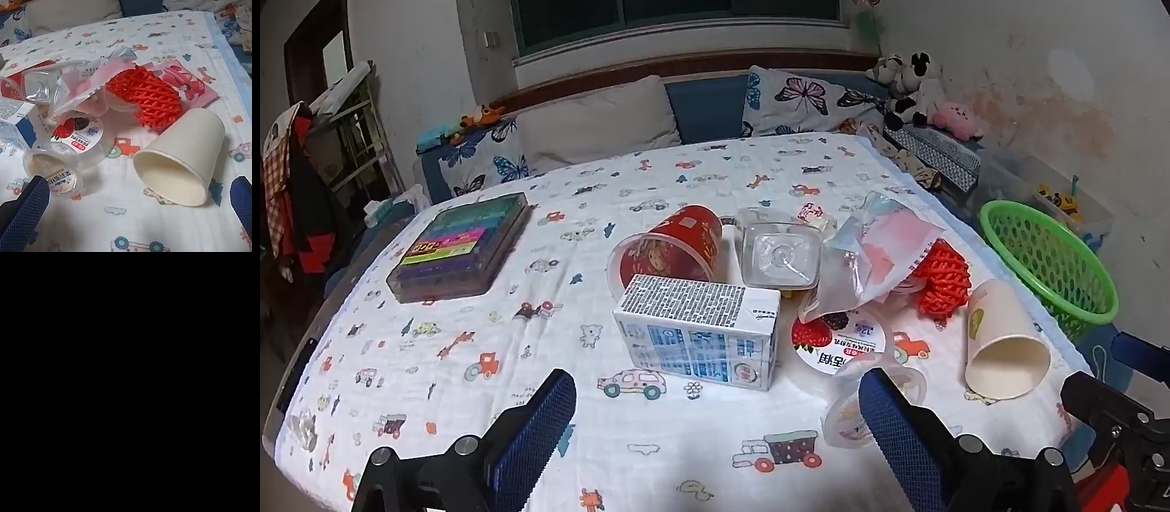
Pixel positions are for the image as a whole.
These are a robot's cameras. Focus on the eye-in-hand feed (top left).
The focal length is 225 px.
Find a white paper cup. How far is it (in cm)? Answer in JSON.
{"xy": [183, 158], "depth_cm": 17.3}
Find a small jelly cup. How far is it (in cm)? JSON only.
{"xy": [56, 175], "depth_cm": 21.9}
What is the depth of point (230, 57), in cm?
40.0
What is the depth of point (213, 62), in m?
0.398
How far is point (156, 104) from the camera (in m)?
0.251
